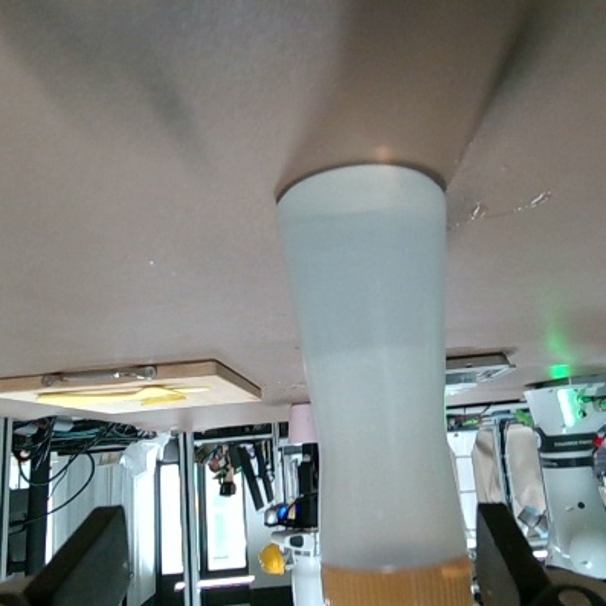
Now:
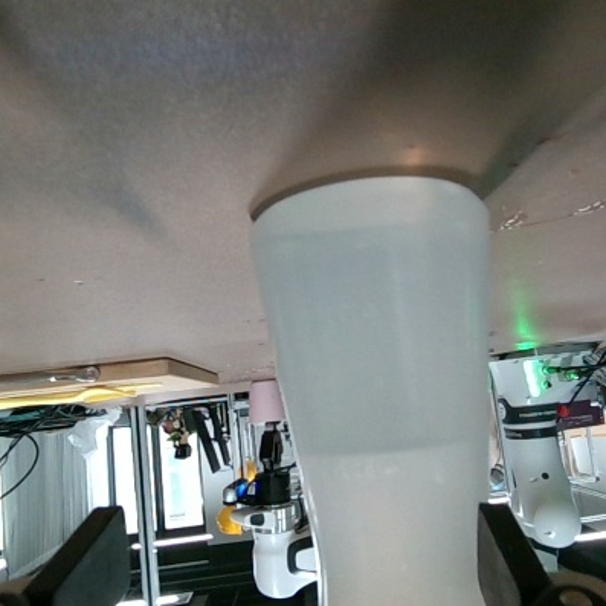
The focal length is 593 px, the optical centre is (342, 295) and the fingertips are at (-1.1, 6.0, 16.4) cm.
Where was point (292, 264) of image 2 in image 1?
[304, 246]
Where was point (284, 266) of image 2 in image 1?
[299, 247]
